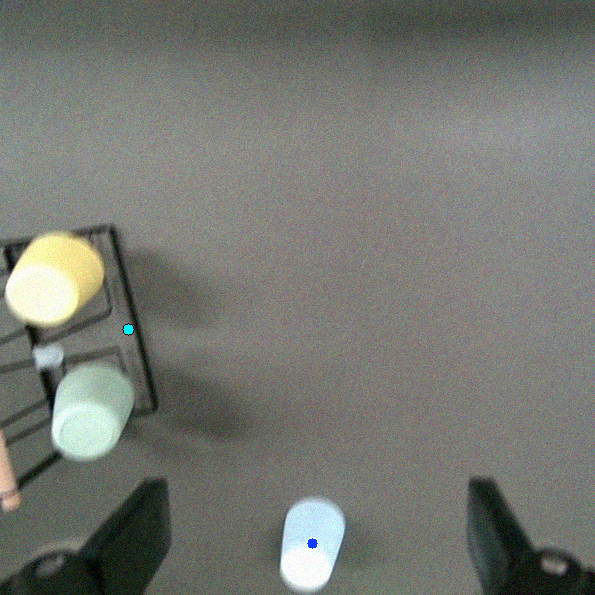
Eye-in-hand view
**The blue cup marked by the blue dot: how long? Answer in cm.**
10.4 centimetres

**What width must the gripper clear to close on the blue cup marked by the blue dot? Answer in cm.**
6.9 centimetres

